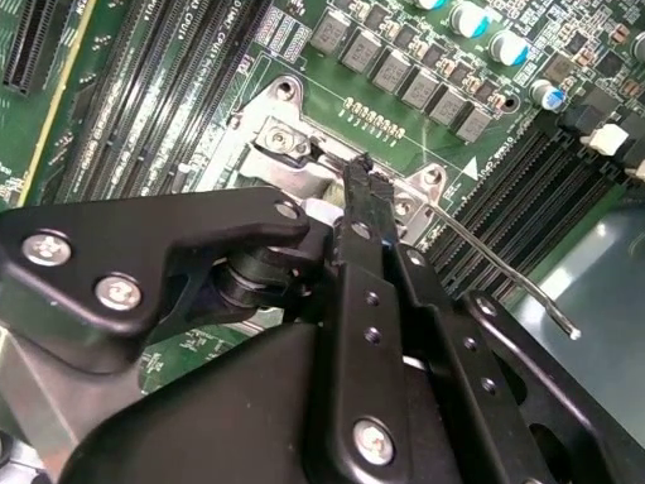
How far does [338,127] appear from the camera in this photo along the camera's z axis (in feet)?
0.511

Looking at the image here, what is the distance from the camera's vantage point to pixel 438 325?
98 mm

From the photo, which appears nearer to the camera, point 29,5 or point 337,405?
point 337,405

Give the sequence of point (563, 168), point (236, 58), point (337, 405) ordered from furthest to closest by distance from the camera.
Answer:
point (563, 168) → point (236, 58) → point (337, 405)

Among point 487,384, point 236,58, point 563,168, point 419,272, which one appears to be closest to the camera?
point 487,384

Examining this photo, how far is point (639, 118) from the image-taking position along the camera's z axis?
0.151m

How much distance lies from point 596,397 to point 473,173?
0.080 m

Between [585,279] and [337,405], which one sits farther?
[585,279]

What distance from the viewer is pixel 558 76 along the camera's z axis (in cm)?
14.7

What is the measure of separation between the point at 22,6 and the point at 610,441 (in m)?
0.168

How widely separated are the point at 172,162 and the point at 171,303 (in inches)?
2.97

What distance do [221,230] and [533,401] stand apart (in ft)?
0.239

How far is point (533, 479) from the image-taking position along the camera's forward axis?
7.0 cm

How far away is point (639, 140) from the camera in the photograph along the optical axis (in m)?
0.145

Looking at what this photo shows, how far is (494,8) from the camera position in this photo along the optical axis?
139 mm

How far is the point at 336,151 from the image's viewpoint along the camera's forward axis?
15.6cm

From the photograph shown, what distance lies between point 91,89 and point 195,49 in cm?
3.1

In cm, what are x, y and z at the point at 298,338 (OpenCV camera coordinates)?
(-0.4, 1.6, 8.5)

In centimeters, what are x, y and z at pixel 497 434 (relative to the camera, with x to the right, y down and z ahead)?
(2.6, 2.9, 7.5)

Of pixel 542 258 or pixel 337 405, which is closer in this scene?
pixel 337 405

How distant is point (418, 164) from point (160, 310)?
112 millimetres

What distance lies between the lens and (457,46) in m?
0.144

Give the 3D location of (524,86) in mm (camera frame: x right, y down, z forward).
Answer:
(62, -48, 151)
